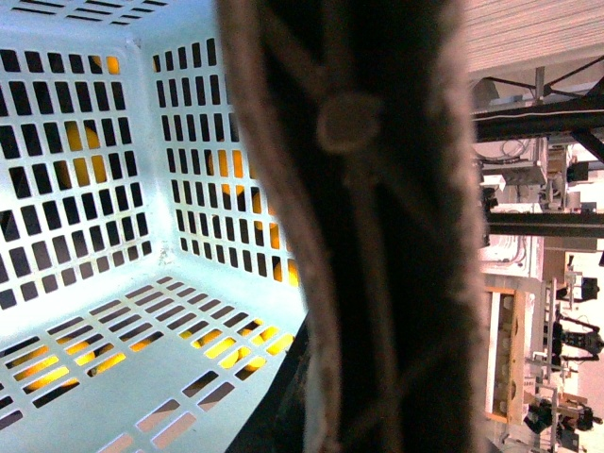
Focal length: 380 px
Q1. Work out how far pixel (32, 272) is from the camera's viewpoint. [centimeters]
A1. 11 cm, roughly.

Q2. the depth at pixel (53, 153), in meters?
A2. 0.11 m, roughly.

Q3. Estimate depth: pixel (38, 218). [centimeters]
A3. 11 cm from the camera.

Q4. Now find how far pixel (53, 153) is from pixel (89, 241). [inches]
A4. Around 1 in, point to point.

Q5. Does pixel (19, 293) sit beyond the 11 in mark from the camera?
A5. No

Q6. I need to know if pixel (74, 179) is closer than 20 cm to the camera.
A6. Yes

